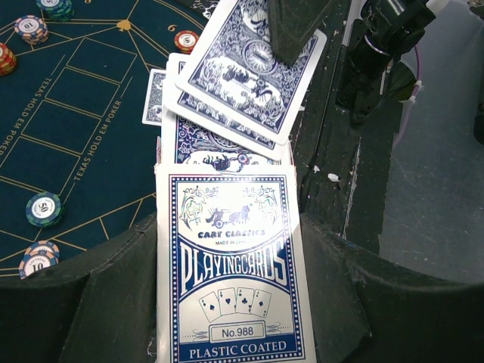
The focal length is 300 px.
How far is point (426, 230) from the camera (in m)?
0.44
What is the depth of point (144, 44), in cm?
47.5
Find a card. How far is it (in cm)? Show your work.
Pixel: (232, 73)
Endpoints: (202, 33), (305, 91)
Span in pixels = sqrt((305 - 202)**2 + (91 - 33)**2) = 118 px
Actual span ~ 6.1 cm
Distance = focal length * actual span / span in pixels = 300 * 6.1 / 118 = 15.5 cm
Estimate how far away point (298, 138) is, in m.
0.47
